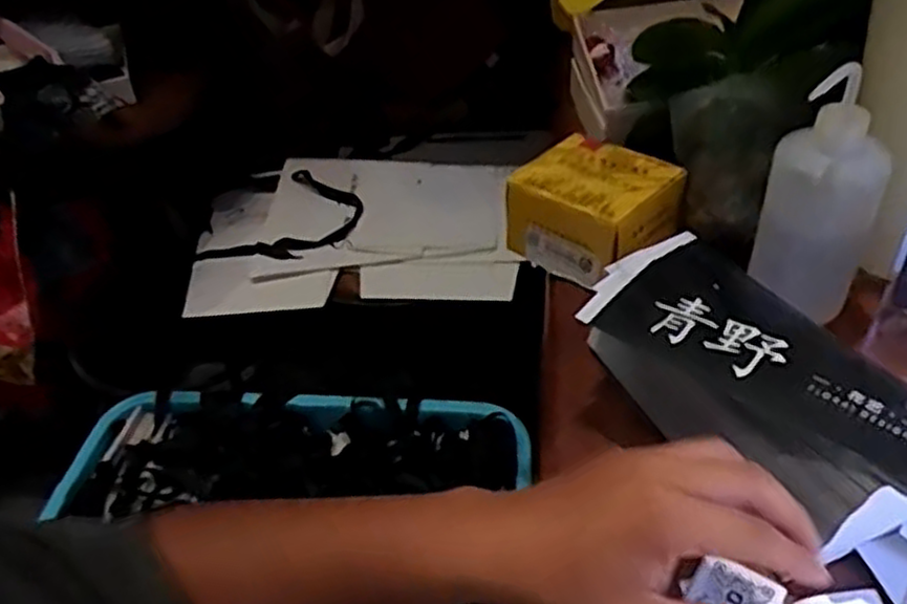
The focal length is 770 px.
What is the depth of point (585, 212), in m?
0.618
